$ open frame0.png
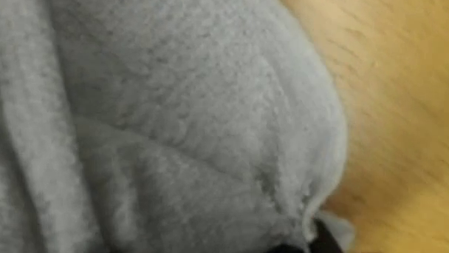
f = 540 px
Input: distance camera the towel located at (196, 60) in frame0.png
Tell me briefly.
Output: 15.2 cm or so.
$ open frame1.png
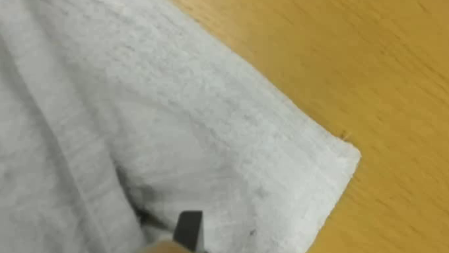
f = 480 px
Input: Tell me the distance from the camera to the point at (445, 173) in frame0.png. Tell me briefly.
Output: Estimated at 17.9 cm.
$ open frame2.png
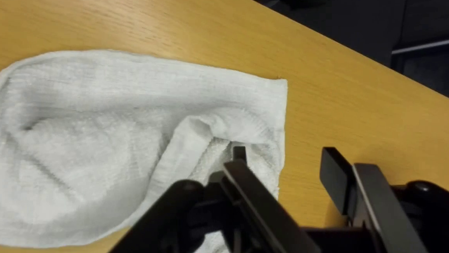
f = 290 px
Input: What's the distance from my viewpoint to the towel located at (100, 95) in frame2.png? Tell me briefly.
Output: Looks like 25.9 cm.
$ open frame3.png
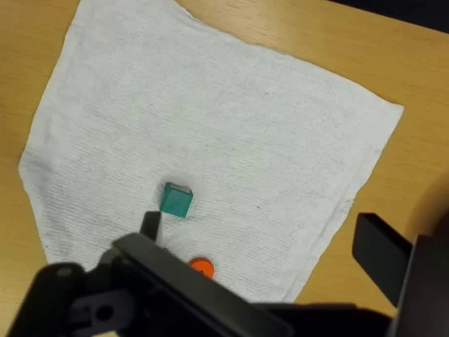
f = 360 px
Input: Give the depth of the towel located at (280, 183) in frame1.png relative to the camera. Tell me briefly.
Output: Roughly 23.5 cm from the viewpoint.
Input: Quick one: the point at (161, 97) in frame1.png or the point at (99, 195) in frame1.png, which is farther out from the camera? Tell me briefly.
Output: The point at (161, 97) in frame1.png is farther.
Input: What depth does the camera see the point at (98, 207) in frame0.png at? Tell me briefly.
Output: Estimated at 13.9 cm.
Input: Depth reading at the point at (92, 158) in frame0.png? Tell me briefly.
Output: Roughly 14.2 cm from the viewpoint.
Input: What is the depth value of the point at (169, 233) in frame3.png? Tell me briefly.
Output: Around 47.2 cm.
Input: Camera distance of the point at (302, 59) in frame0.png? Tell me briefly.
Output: That's 16.0 cm.
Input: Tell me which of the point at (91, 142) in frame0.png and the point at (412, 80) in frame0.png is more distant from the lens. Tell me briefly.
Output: Looks like the point at (412, 80) in frame0.png.
